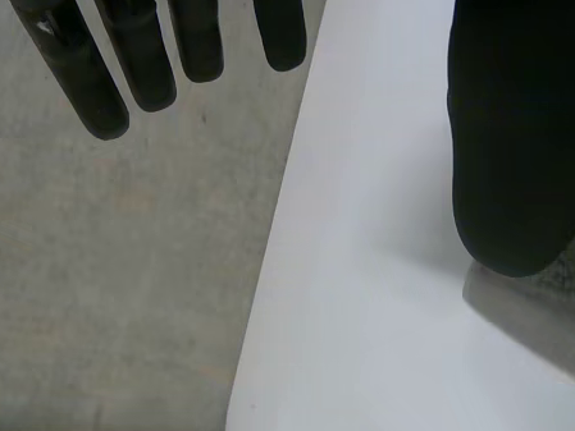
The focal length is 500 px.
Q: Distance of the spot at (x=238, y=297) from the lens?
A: 561 millimetres
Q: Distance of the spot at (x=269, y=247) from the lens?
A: 549 millimetres
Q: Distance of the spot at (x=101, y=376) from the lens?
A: 528 millimetres
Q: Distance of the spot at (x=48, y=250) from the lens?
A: 501 millimetres
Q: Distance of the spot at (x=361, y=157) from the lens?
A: 366 millimetres
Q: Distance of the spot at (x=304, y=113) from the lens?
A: 540 millimetres
